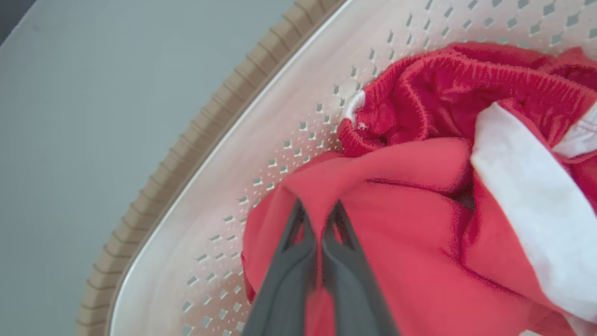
### Pick the farther one: point (322, 70) or point (57, 38). Reply in plain English.
Seen from the camera, of point (322, 70) and point (57, 38) the further one is point (57, 38).

### Pick the farther one: point (93, 306) or point (46, 68). Reply in plain English.
Seen from the camera, of point (93, 306) and point (46, 68) the further one is point (46, 68).

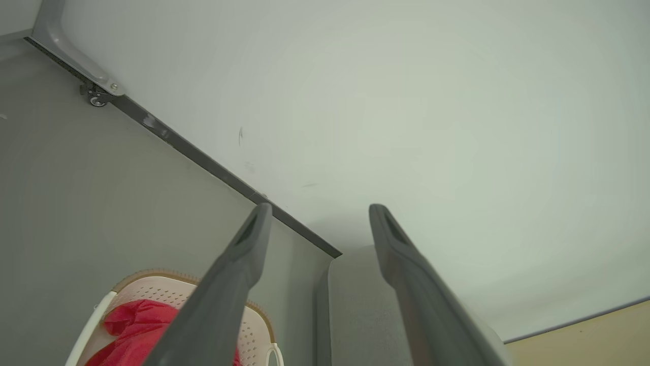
### Pick the farther one: the clothing at (129, 320) or the seat at (356, 305). Reply in plain English.
Seen from the camera, of the clothing at (129, 320) and the seat at (356, 305) the further one is the seat.

### Pick the farther one: point (563, 135) or the basket at (152, 287). Reply in plain English.
Seen from the camera, of point (563, 135) and the basket at (152, 287) the further one is point (563, 135).

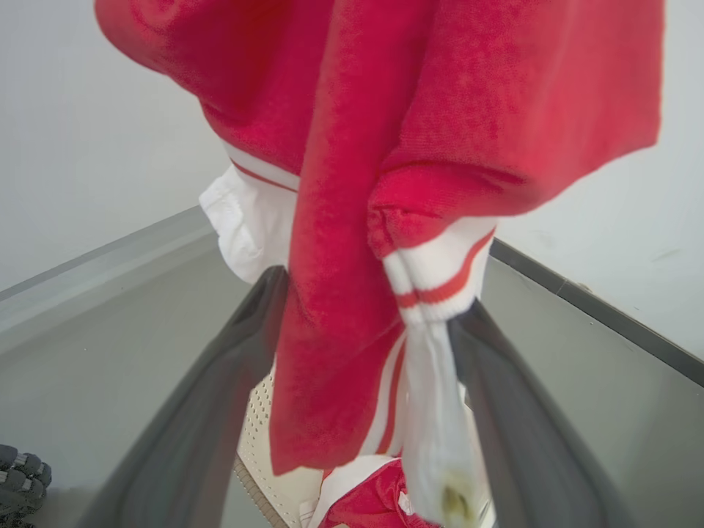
### Pick the farther one: point (302, 406) or point (9, 323). Reply in plain English.
Seen from the camera, of point (302, 406) and point (9, 323) the further one is point (9, 323).

### Pick the farther one: point (411, 261) or point (604, 292). Reply in plain English.
Seen from the camera, of point (411, 261) and point (604, 292) the further one is point (604, 292).

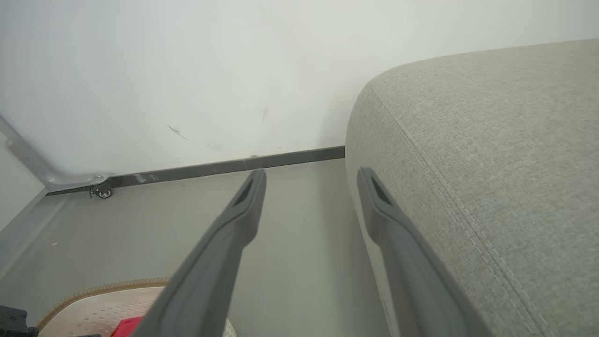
### Pick the farther one: the small caster wheel at (104, 193) or the seat at (492, 141). Reply in plain English.
Seen from the camera, of the small caster wheel at (104, 193) and the seat at (492, 141) the further one is the small caster wheel.

### Pick the farther one: the dark baseboard at (224, 166) or point (123, 104). Reply in plain English.
Seen from the camera, of the dark baseboard at (224, 166) and point (123, 104) the further one is the dark baseboard at (224, 166).

